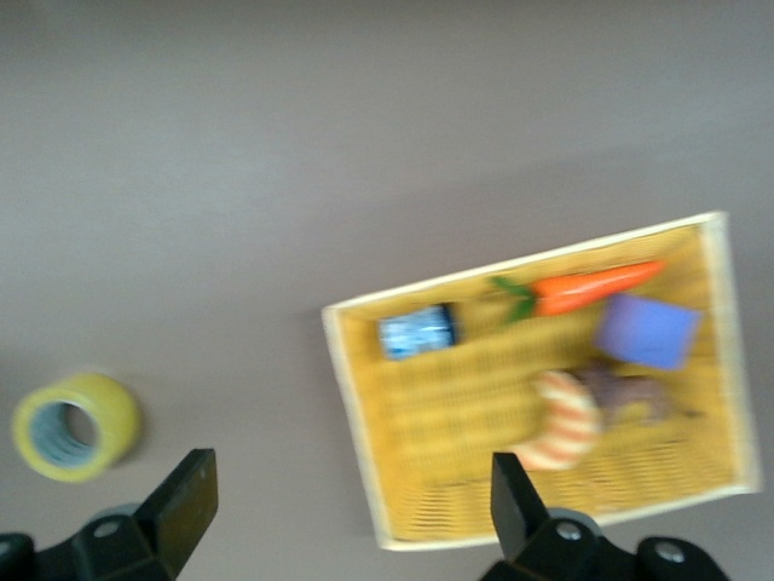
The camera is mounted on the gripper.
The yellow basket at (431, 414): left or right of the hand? With the gripper as reference, the yellow basket at (431, 414) sits to the right.
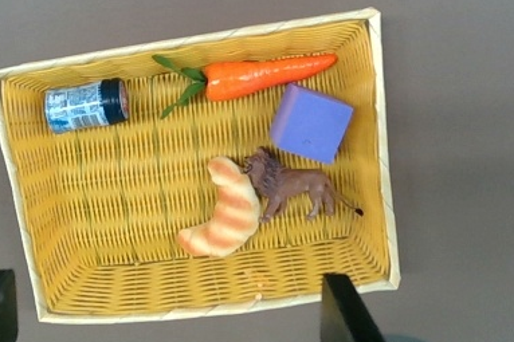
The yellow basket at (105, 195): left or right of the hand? With the gripper as reference, the yellow basket at (105, 195) sits to the left.
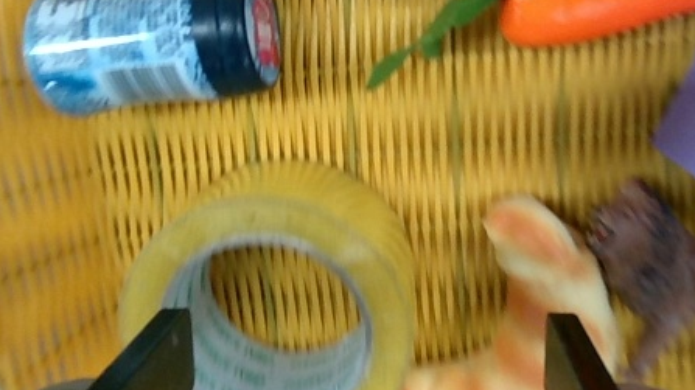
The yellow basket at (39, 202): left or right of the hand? With the gripper as reference, the yellow basket at (39, 202) sits to the left.
